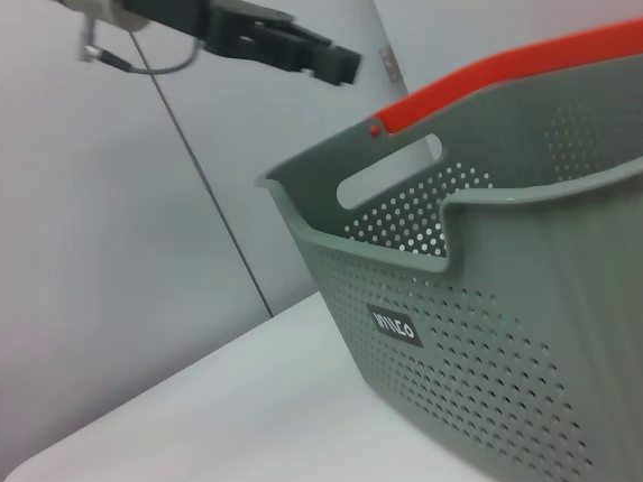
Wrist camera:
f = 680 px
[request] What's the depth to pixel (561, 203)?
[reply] Looks like 0.232m.
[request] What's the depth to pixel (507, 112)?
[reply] Looks like 0.592m.
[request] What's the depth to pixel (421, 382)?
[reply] Looks like 0.410m.
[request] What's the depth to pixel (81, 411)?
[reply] Looks like 0.761m.
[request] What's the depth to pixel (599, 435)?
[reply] Looks like 0.285m.
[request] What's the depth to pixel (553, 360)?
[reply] Looks like 0.285m.
